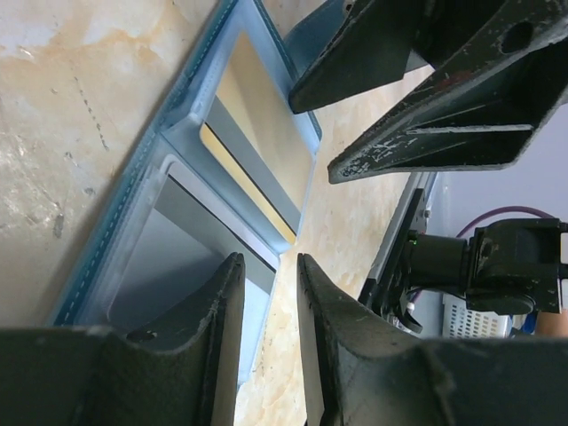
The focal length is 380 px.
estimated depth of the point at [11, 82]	3.4 inches
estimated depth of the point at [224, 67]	5.5 inches
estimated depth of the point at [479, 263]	14.8 inches
